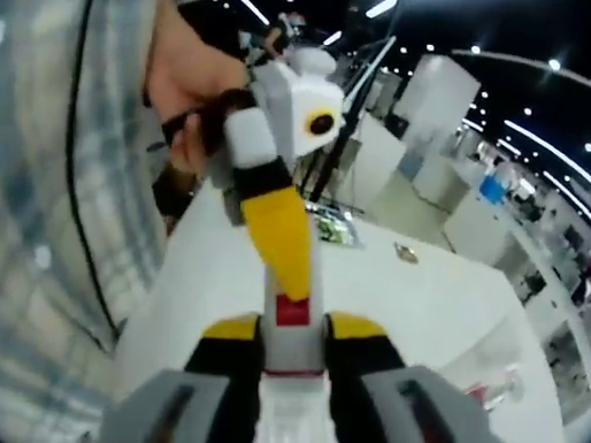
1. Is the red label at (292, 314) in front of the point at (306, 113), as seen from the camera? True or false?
True.
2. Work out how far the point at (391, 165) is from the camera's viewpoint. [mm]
It's 1910 millimetres away.
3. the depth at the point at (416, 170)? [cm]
382.1 centimetres or so.
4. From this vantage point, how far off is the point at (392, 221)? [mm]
Close to 2349 millimetres.
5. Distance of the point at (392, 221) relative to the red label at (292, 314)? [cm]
That's roughly 246.0 centimetres.
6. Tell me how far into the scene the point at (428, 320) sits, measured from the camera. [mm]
Its depth is about 386 millimetres.
